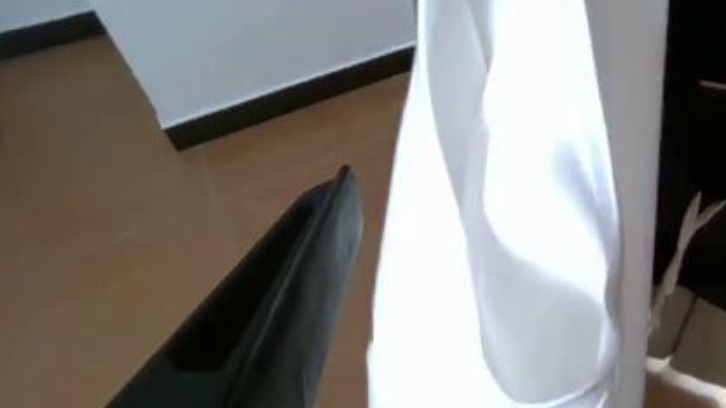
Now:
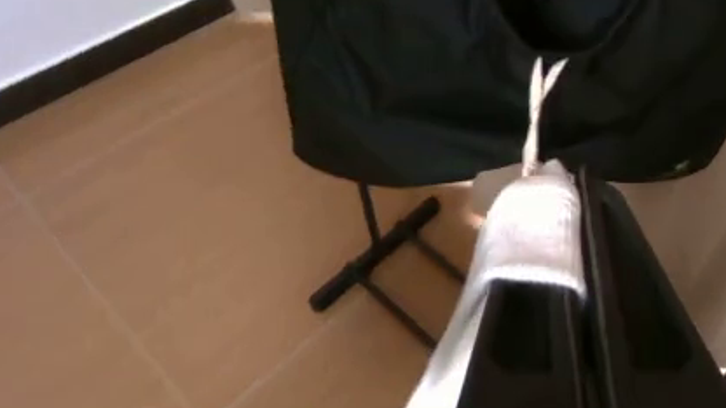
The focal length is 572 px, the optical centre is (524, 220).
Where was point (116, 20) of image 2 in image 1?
[326, 63]
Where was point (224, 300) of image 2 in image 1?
[350, 329]
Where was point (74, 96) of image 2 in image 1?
[278, 121]
